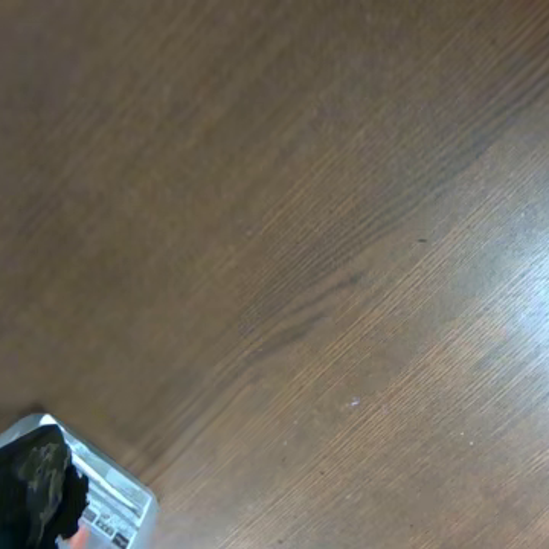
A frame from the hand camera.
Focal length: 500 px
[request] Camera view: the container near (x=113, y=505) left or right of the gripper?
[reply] Left.
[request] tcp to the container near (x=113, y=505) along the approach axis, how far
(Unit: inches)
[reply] 5.7in.
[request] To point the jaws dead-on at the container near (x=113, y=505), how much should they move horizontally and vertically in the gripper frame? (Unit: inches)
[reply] Left 4.8in; down 7.4in.
